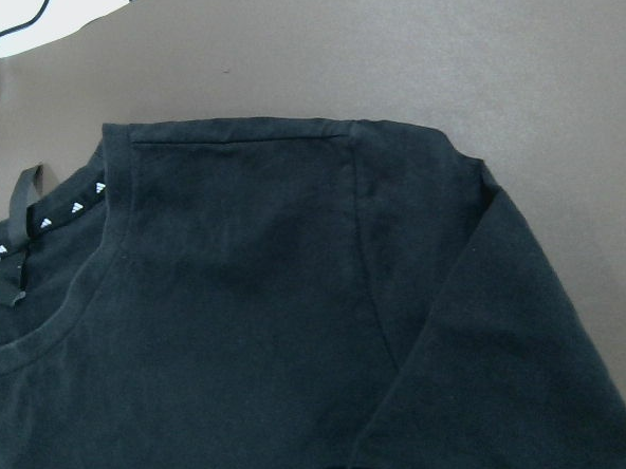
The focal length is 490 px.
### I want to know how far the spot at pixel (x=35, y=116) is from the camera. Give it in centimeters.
31.2cm

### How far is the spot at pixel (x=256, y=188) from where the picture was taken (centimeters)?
25.6cm

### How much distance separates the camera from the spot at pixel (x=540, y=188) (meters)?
0.222m

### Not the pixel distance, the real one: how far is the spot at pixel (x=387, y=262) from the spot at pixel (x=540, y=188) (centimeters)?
7.6cm

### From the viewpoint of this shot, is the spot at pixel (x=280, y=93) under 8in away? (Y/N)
N

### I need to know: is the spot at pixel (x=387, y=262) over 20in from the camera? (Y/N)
N

